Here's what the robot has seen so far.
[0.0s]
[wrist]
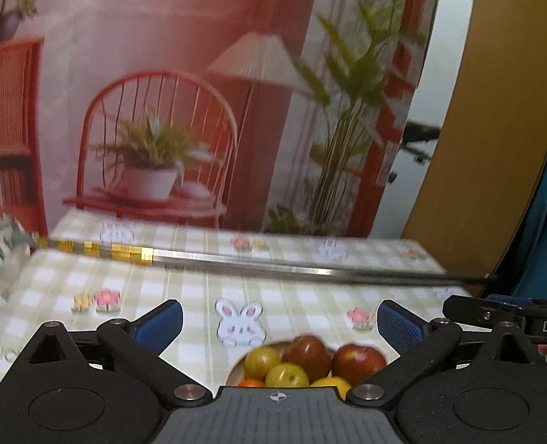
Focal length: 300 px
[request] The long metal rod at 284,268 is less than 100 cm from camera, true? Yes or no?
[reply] Yes
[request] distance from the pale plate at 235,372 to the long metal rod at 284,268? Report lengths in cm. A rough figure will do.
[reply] 25 cm
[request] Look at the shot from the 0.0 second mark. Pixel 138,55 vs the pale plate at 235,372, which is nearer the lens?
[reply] The pale plate at 235,372
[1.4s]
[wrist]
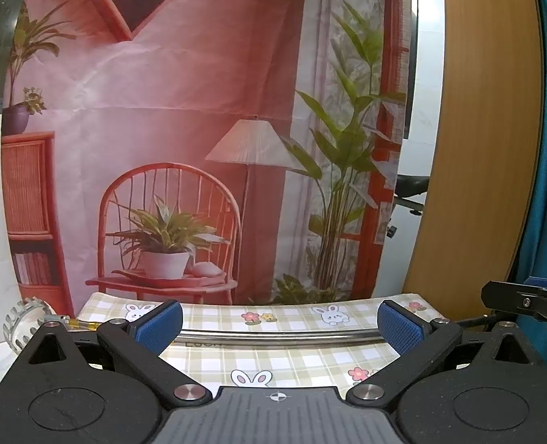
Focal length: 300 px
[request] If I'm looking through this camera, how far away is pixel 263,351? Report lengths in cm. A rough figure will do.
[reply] 57 cm
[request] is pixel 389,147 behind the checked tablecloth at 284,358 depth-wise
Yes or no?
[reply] Yes
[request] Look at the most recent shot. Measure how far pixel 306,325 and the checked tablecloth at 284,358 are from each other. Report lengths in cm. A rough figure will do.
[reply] 14 cm
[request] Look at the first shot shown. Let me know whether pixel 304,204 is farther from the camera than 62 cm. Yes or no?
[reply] Yes
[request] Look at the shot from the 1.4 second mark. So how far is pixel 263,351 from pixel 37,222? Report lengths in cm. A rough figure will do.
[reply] 71 cm
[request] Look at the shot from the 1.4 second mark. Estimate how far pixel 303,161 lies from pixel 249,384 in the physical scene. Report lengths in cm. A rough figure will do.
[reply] 60 cm
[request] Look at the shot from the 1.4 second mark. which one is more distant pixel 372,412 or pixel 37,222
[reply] Pixel 37,222
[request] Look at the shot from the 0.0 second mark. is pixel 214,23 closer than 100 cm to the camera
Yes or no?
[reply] Yes
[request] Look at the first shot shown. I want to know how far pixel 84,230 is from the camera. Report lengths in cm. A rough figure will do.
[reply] 54 cm
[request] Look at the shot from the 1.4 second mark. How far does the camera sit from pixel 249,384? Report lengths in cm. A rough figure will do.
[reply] 47 cm
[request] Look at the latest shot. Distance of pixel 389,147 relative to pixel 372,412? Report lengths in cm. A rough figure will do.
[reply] 97 cm
